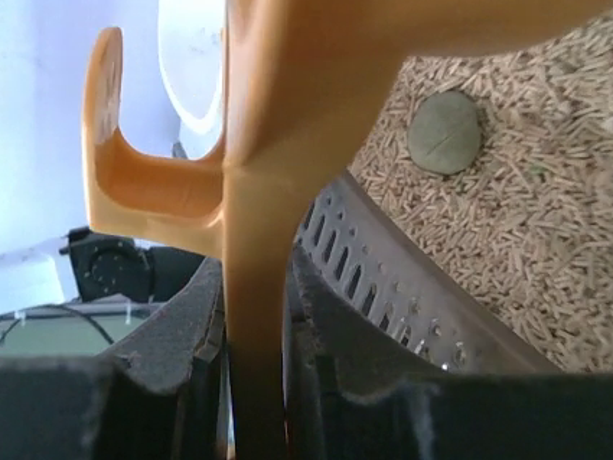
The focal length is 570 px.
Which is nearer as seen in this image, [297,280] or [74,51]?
[297,280]

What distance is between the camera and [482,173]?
206 mm

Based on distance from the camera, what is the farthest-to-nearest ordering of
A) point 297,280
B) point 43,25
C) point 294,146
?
point 43,25
point 297,280
point 294,146

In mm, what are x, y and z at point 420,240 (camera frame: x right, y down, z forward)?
(42, 3, 215)

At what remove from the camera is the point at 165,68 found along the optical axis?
0.49 meters

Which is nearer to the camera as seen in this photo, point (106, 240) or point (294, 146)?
point (294, 146)

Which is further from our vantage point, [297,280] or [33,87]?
[33,87]

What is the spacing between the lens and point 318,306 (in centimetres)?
10.4

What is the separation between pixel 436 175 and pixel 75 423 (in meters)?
0.20

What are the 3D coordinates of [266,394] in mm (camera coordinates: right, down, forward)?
(-7, 29, 102)

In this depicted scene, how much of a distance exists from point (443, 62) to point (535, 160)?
5.4 cm

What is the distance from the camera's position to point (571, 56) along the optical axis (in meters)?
0.17

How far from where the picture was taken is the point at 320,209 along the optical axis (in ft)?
0.67

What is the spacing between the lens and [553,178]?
7.19 inches

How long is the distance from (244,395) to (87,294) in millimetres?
504

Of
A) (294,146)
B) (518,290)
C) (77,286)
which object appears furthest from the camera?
(77,286)

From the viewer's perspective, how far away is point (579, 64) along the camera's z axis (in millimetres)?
173

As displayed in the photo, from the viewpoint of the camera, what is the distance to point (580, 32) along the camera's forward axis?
6.69 inches

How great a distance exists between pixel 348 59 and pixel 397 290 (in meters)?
0.10

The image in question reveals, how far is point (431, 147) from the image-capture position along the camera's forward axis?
8.40 inches

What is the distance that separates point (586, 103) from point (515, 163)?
3.0 cm

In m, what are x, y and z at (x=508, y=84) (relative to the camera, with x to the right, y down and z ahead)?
(0.069, -0.050, 0.194)

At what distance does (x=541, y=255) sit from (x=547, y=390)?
154mm
